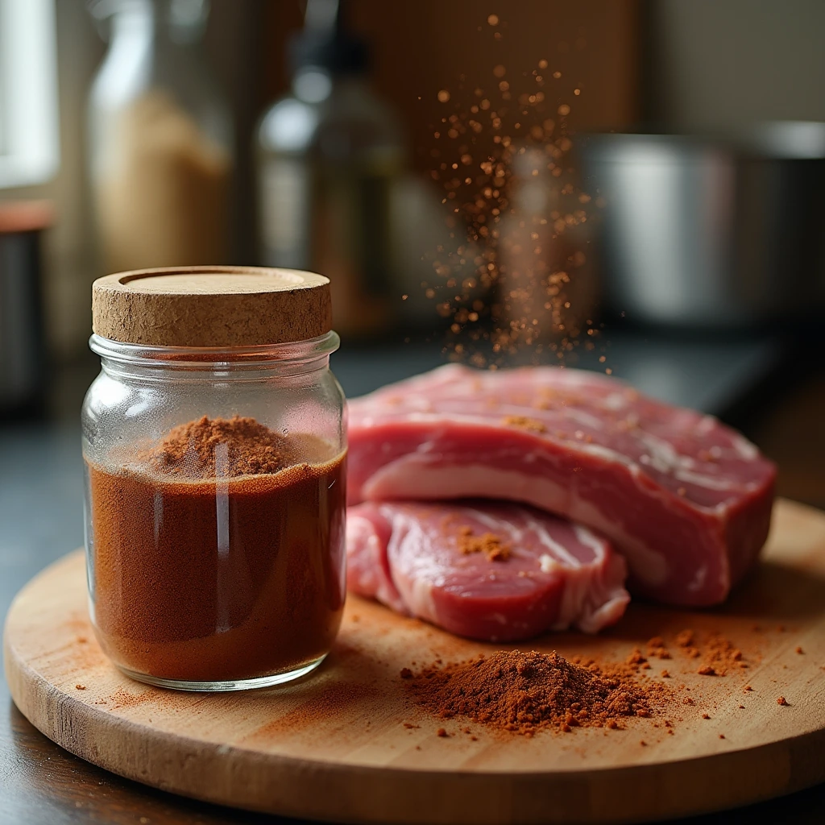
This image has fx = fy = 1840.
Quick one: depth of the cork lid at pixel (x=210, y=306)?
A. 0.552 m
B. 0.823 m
A
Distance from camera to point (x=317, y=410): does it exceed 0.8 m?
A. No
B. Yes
A
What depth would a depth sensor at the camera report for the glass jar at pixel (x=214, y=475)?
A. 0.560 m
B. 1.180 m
A
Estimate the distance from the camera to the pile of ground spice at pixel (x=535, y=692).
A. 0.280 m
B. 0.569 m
B
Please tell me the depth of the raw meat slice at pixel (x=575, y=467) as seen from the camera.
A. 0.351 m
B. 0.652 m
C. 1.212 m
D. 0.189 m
B
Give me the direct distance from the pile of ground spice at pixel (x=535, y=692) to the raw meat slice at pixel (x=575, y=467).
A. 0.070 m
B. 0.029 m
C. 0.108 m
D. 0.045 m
C
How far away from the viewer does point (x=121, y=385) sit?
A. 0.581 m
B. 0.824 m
A
